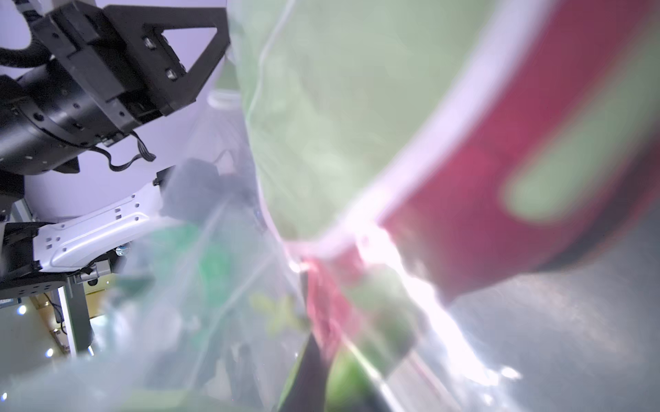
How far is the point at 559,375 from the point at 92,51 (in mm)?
334

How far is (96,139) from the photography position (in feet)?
0.554

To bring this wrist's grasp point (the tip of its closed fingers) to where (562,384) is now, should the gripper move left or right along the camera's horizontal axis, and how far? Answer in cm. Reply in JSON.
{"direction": "right", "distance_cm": 13.7}

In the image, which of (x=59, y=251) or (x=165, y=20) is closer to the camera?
(x=165, y=20)

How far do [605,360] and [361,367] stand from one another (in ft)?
0.500

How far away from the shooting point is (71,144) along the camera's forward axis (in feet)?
0.541

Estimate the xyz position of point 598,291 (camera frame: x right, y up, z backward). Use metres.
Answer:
(0.140, -0.045, -0.121)

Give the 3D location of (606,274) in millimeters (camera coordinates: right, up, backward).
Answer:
(141, -36, -118)

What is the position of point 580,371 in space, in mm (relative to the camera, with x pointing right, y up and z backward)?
(141, -91, -131)

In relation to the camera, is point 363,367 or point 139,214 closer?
point 363,367

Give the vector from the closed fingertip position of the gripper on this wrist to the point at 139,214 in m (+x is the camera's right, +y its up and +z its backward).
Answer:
(-0.276, 0.032, -0.235)

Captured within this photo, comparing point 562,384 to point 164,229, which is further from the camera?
point 164,229

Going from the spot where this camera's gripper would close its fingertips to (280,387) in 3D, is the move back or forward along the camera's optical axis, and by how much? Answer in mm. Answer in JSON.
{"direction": "forward", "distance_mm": 141}

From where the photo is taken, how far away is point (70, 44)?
13.5 cm

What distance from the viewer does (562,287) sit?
13.2 centimetres

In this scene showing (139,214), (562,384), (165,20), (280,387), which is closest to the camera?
(562,384)

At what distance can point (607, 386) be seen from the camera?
0.124 meters

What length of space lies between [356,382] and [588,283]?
0.143m

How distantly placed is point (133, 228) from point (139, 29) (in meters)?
0.283

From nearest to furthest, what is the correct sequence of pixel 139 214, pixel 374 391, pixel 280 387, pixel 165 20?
1. pixel 374 391
2. pixel 165 20
3. pixel 280 387
4. pixel 139 214

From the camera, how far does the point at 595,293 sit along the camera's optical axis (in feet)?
0.400

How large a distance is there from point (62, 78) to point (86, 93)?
0.045 feet

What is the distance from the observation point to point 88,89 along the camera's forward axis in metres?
0.142

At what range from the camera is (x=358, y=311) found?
0.189 metres

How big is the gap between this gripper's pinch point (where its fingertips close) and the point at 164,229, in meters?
0.348

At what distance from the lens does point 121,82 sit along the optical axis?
147 mm

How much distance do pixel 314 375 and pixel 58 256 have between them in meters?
0.501
